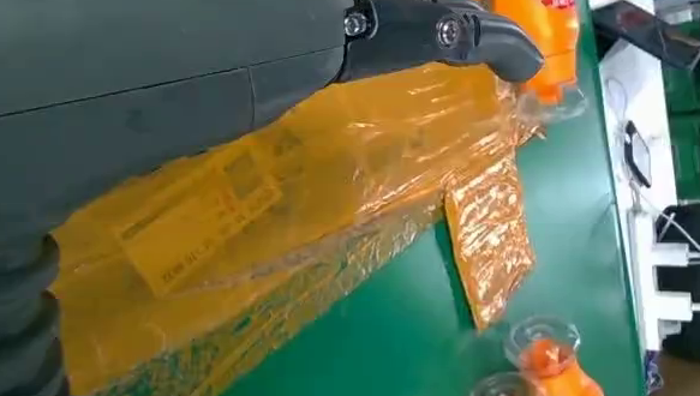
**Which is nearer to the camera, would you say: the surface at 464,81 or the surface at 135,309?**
The surface at 135,309

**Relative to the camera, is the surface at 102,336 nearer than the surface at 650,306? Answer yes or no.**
Yes

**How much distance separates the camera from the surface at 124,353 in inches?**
About 8.2 inches

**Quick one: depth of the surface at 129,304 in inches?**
About 8.3 inches

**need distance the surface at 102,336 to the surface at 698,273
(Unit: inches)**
About 35.2 inches

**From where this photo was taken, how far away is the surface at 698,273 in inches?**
About 31.2 inches

